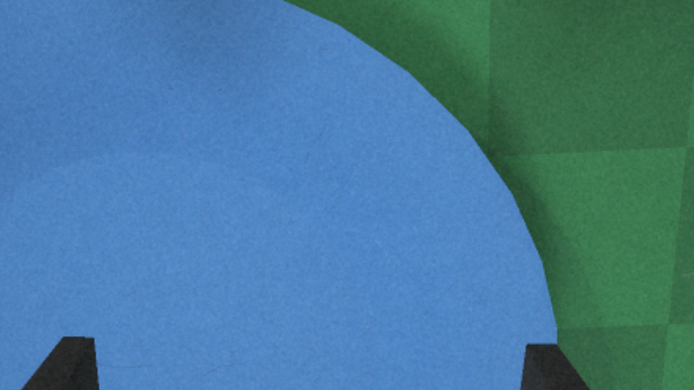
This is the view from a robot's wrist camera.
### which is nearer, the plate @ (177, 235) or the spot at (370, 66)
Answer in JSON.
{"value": "spot at (370, 66)"}

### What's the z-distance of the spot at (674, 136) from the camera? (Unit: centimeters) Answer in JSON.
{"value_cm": 20.1}

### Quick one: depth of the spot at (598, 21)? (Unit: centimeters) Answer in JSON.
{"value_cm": 19.2}

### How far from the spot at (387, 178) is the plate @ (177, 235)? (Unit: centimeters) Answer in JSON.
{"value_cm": 6.2}

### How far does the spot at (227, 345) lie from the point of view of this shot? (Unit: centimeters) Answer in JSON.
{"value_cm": 21.4}

